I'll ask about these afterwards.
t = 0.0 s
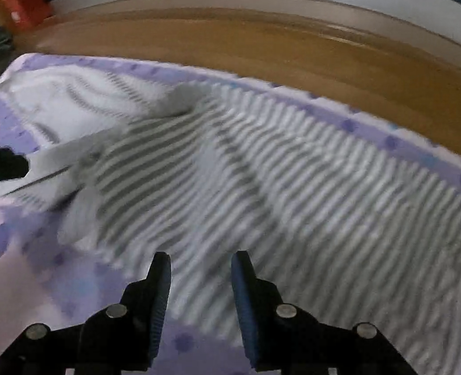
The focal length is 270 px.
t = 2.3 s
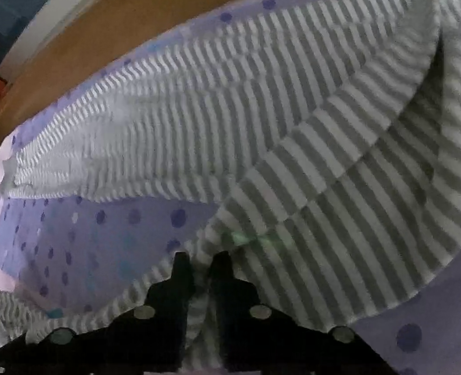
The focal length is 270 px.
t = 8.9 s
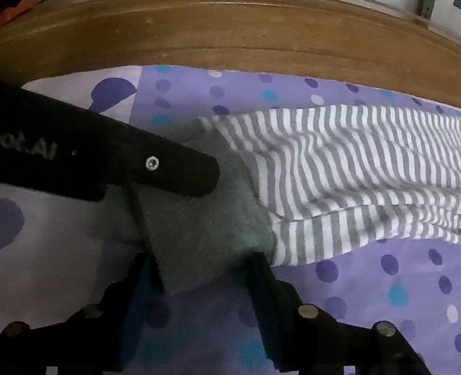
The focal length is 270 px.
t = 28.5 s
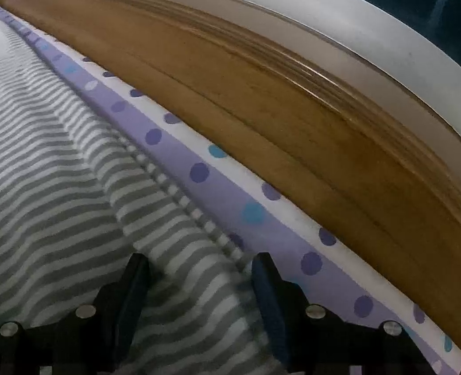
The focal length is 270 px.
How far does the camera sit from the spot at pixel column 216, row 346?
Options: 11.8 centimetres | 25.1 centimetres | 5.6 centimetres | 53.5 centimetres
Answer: 11.8 centimetres
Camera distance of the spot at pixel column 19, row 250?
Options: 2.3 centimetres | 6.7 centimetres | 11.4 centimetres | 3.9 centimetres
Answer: 11.4 centimetres
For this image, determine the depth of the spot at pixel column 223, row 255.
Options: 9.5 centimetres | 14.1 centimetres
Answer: 14.1 centimetres
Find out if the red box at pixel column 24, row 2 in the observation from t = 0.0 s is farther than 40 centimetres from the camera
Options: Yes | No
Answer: Yes
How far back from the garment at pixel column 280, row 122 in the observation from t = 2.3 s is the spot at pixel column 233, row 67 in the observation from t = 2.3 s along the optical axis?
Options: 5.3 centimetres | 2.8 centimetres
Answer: 2.8 centimetres
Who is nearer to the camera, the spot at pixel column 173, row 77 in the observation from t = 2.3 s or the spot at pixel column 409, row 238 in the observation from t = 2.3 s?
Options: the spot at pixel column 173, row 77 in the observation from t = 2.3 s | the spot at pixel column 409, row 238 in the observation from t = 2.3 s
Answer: the spot at pixel column 409, row 238 in the observation from t = 2.3 s
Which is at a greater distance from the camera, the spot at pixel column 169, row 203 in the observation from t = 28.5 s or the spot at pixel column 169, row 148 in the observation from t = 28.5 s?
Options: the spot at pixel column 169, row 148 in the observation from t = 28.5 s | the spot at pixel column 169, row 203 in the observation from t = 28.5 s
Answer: the spot at pixel column 169, row 148 in the observation from t = 28.5 s
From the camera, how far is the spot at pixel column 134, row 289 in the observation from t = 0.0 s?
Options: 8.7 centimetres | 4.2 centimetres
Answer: 8.7 centimetres
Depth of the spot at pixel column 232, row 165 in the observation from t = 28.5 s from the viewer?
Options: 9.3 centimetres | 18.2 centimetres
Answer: 18.2 centimetres
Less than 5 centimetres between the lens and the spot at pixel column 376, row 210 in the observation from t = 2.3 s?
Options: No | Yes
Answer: No
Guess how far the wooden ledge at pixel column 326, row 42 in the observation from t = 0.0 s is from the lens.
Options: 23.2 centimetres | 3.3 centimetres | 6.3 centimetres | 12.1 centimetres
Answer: 23.2 centimetres
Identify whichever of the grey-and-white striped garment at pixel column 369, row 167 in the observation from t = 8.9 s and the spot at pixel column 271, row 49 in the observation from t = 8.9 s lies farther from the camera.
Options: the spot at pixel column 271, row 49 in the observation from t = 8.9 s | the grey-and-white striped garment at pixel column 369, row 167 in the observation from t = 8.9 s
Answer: the spot at pixel column 271, row 49 in the observation from t = 8.9 s
